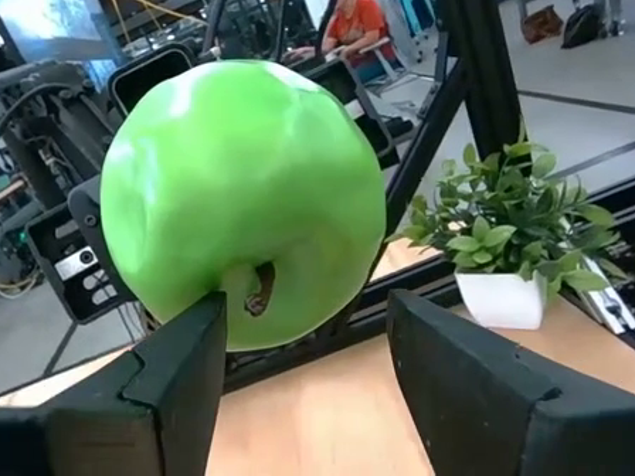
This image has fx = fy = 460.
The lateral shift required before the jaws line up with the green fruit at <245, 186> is 1.4 cm left.
